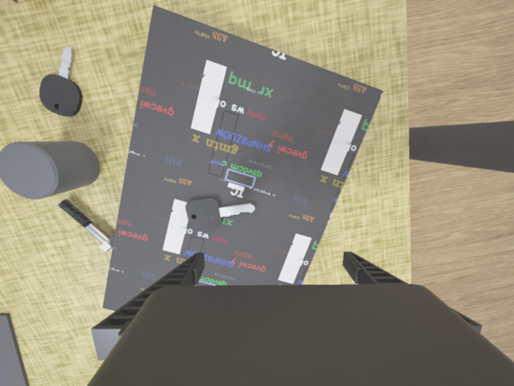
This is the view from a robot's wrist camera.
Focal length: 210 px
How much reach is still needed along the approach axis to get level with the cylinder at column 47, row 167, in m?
0.013
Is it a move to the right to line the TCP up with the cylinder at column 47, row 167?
No.
